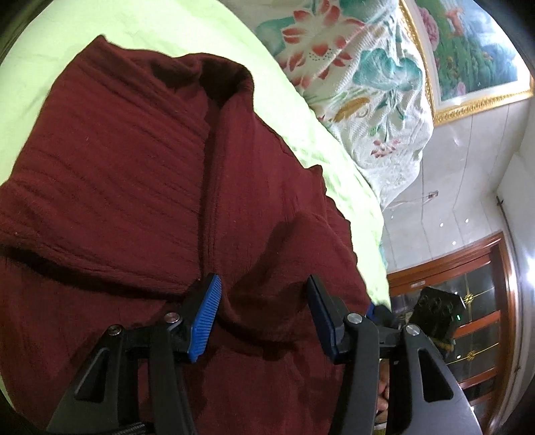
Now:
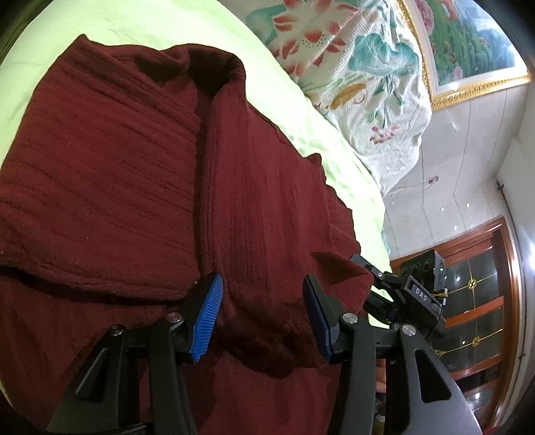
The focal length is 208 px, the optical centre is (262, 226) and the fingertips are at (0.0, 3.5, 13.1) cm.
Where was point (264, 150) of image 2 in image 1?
[268, 160]
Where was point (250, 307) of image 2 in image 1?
[248, 307]
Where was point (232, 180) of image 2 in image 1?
[236, 186]
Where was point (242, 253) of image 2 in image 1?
[242, 255]
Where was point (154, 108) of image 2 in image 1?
[166, 112]
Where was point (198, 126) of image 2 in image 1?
[207, 133]
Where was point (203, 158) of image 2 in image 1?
[210, 163]
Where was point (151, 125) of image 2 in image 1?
[163, 129]
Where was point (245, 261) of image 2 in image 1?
[245, 263]
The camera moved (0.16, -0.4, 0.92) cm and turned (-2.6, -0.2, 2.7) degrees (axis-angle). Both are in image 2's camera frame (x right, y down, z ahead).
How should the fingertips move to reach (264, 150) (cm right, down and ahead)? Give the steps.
Same point in image 1: (268, 160)
Lens distortion: small
With the camera's turn undone = (268, 160) rotated by (2.6, 0.2, -2.7) degrees = (265, 149)
Disparity in x = 265 - 264 = 1 px, too small to triangulate
Depth by eye ≈ 19.4 cm
Right of the camera ≈ 0.2 cm
Down from the camera ≈ -7.4 cm
From the fingertips = (right, down, depth) - fingertips = (0.2, -7.4, 19.4) - (0.0, 3.5, 13.1) = (0.2, -10.9, 6.3) cm
Would the fingertips close on that exact spot? no
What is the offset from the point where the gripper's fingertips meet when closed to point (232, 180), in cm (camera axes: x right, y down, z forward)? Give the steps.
Same point in image 1: (236, 186)
Lens distortion: small
With the camera's turn undone = (236, 186) rotated by (2.6, 0.2, -2.7) degrees = (234, 177)
Disparity in y = 177 - 180 = -3 px, too small to triangulate
Depth by eye ≈ 14.5 cm
Right of the camera = (x - centre x) · depth / focal length = (232 - 262) · 14.5 / 208 = -2.1 cm
Down from the camera = (y - centre y) · depth / focal length = (180 - 226) · 14.5 / 208 = -3.2 cm
From the fingertips = (right, down, depth) - fingertips = (-2.1, -3.2, 14.5) - (0.0, 3.5, 13.1) = (-2.1, -6.7, 1.4) cm
Would the fingertips close on that exact spot? no
